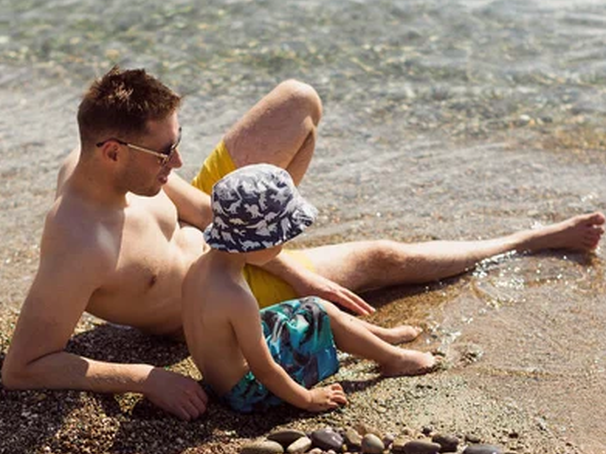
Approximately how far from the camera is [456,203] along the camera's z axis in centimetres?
709

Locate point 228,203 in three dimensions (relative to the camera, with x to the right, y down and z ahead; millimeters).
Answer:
(-318, -99, 4420)

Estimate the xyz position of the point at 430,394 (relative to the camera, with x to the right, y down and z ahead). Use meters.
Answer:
(0.59, 0.78, 4.76)

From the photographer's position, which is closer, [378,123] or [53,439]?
[53,439]

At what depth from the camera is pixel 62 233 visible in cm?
464

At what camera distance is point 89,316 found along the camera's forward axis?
5875 millimetres

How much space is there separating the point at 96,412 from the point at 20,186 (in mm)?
3642

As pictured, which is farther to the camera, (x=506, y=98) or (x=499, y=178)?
(x=506, y=98)

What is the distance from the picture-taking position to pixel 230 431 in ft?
14.9

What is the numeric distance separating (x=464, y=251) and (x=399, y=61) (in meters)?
3.94

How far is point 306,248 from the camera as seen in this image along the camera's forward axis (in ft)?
20.7

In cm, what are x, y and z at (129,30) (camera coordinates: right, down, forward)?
(-187, -212, 1123)

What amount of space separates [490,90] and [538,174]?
5.44ft

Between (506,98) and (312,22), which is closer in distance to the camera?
(506,98)

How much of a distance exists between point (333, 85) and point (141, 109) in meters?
4.81

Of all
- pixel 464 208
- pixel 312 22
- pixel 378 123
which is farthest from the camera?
pixel 312 22

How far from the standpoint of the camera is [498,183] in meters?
7.34

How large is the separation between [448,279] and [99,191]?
2222mm

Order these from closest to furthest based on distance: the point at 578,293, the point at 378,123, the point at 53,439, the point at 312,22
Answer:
the point at 53,439 → the point at 578,293 → the point at 378,123 → the point at 312,22

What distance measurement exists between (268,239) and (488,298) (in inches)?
71.7

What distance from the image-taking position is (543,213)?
686 centimetres

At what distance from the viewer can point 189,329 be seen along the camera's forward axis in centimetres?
470

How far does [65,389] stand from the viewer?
466 cm
